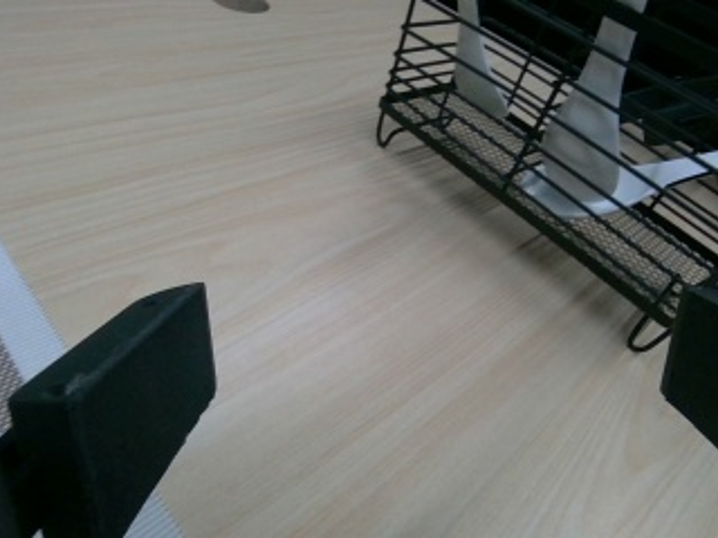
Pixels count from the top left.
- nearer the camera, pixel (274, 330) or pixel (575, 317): pixel (274, 330)
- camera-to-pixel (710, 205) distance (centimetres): 36
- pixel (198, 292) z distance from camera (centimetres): 8
